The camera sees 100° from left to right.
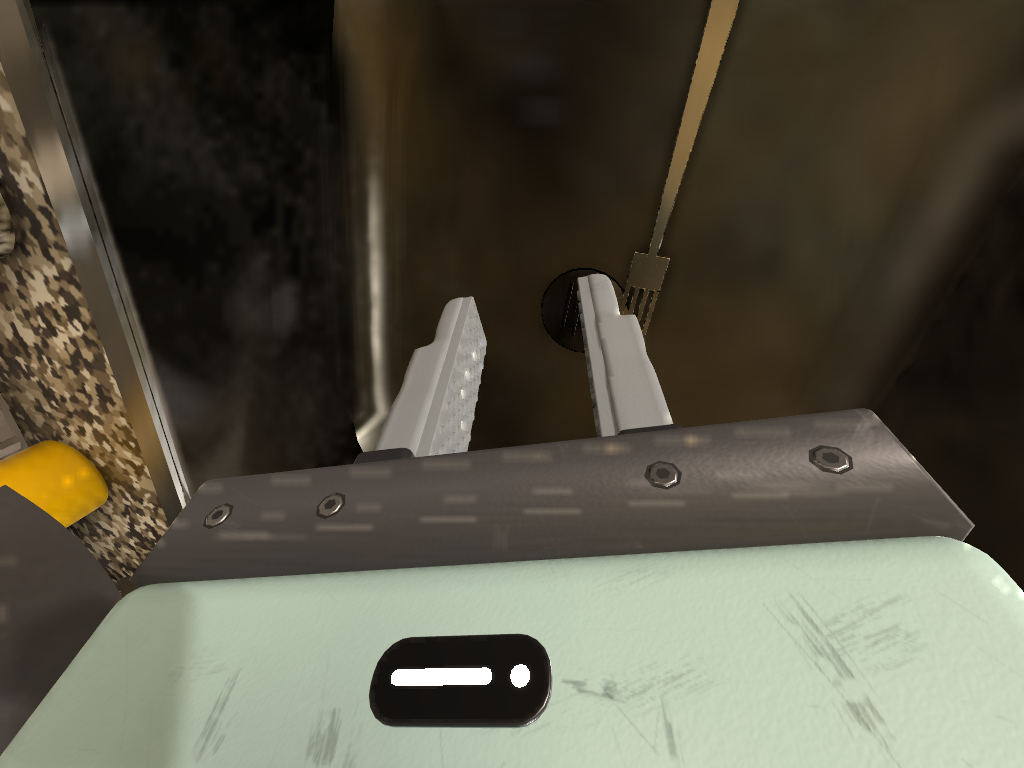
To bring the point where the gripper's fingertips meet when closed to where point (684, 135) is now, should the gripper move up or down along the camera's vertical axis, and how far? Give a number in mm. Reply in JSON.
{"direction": "up", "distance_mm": 110}

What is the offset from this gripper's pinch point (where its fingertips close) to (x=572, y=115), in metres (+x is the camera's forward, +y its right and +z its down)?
(0.094, 0.029, -0.128)

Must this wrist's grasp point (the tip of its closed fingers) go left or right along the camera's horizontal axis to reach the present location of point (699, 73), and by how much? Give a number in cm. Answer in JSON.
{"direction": "right", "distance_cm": 9.0}

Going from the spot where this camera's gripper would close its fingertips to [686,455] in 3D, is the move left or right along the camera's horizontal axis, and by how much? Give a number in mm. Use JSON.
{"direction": "right", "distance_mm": 18}

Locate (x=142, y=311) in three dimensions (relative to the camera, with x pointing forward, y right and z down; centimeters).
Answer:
(19.0, -16.4, -3.2)

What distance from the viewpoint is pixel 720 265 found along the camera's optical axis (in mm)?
258

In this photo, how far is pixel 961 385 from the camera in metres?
0.193

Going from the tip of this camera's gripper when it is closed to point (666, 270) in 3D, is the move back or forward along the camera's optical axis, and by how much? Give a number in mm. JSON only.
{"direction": "forward", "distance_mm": 115}

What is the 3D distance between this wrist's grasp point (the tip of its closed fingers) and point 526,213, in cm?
15.1

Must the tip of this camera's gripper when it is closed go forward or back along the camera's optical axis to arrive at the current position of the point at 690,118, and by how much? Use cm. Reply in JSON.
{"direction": "forward", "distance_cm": 7.8}

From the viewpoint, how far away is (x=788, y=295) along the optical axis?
0.255 meters

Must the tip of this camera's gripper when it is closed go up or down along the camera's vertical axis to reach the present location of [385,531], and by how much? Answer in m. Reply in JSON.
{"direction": "down", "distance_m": 0.047}

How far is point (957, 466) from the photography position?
0.610 feet

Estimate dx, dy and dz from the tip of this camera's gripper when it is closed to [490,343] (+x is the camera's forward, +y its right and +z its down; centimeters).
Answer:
(17.4, -2.2, -0.5)

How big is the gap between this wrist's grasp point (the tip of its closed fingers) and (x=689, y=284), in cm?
16.1

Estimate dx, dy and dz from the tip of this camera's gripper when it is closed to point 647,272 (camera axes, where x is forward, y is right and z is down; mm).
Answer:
(118, 79, -45)

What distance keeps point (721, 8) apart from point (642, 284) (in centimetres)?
13.6

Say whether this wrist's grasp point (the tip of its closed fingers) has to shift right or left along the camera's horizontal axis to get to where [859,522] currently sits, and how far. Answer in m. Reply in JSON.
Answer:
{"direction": "right", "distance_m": 0.033}
